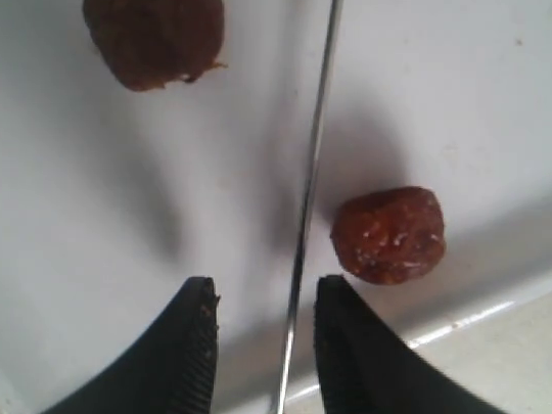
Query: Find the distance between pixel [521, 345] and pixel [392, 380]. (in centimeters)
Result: Looks like 8.8 centimeters.
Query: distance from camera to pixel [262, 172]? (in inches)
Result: I'd say 4.9 inches.
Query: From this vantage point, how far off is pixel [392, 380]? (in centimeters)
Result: Looks like 7.7 centimeters.
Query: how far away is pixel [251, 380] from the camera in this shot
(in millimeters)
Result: Somewhere near 141 millimeters.
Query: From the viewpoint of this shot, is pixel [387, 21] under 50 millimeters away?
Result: No.
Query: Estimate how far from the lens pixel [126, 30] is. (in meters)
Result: 0.093 meters from the camera.
